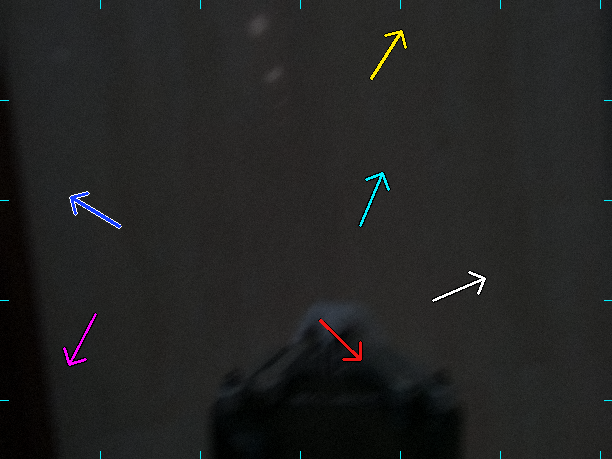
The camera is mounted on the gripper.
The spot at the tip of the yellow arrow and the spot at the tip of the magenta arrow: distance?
About 33.7 centimetres.
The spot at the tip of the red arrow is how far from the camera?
15.2 centimetres, roughly.
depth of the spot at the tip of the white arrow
Close to 25.0 centimetres.
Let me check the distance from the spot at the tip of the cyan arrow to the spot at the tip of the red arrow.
I'd say 13.0 centimetres.
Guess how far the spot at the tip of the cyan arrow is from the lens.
About 24.6 centimetres.
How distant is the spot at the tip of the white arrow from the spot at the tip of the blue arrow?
33.8 centimetres or so.
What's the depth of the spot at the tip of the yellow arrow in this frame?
The camera is 24.2 centimetres from the spot at the tip of the yellow arrow.
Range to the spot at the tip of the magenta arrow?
25.1 centimetres, roughly.
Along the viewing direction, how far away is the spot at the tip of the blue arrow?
That's 24.6 centimetres.
